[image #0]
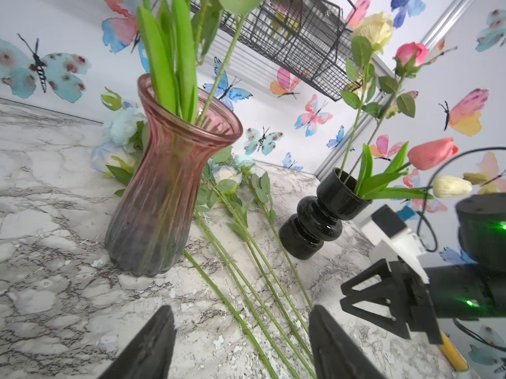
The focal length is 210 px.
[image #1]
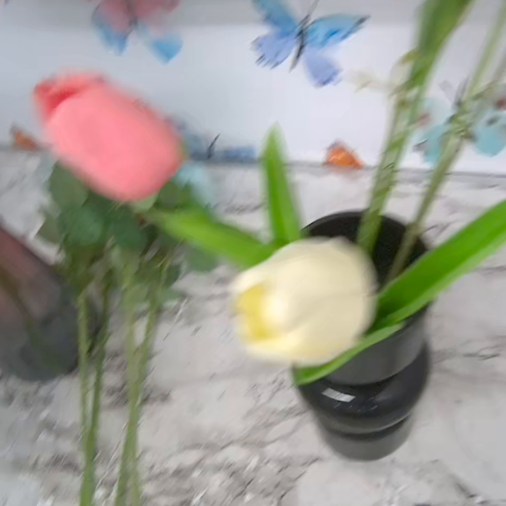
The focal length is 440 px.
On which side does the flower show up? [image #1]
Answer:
left
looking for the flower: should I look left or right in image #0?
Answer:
right
